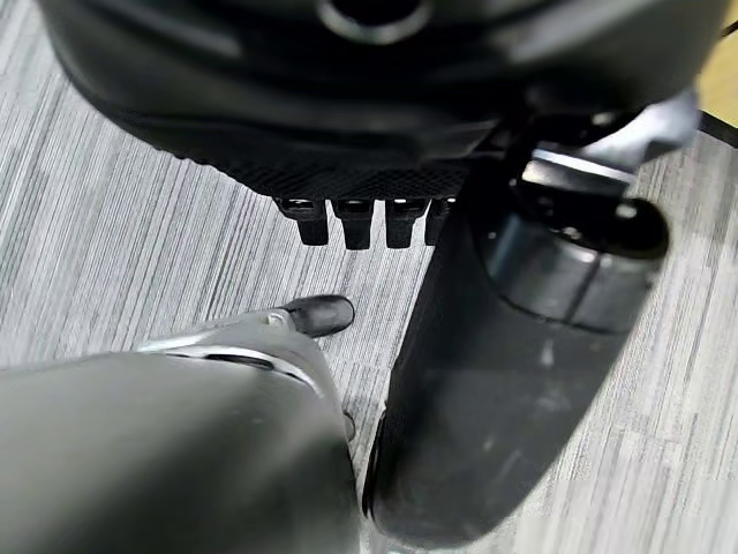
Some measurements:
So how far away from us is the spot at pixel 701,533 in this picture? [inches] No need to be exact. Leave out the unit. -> 28
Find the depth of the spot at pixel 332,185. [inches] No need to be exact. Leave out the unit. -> 3
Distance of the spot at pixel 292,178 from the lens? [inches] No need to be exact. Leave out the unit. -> 3
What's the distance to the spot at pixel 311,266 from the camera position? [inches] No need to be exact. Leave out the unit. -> 23
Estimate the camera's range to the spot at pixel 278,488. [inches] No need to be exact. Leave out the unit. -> 3
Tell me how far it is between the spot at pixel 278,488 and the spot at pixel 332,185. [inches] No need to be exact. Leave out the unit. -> 3
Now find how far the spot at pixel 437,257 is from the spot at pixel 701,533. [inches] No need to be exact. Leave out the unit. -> 42
